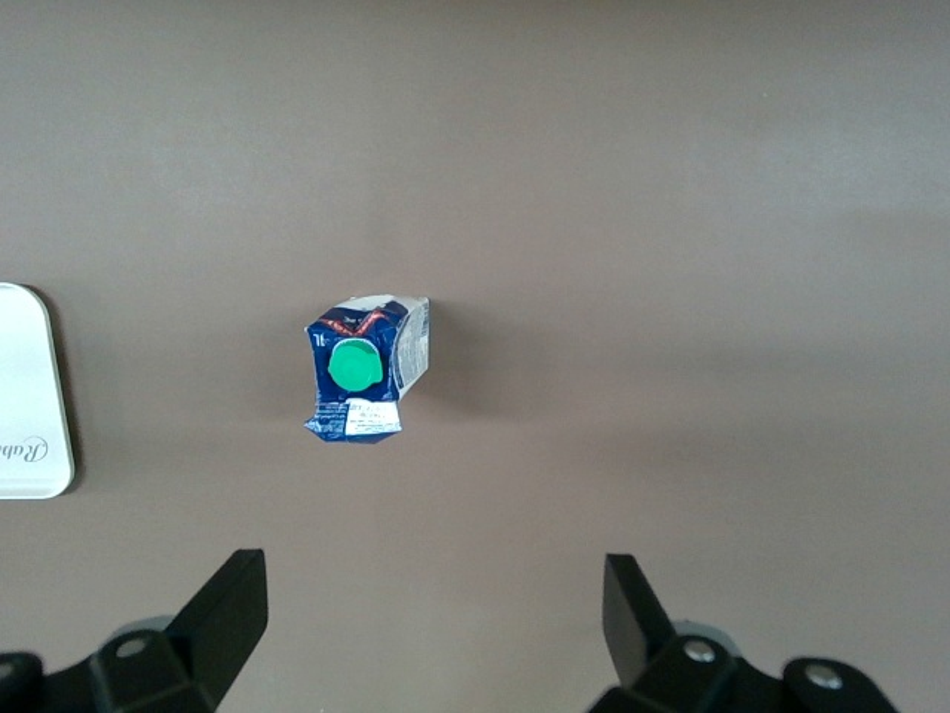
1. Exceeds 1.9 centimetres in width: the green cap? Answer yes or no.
Yes.
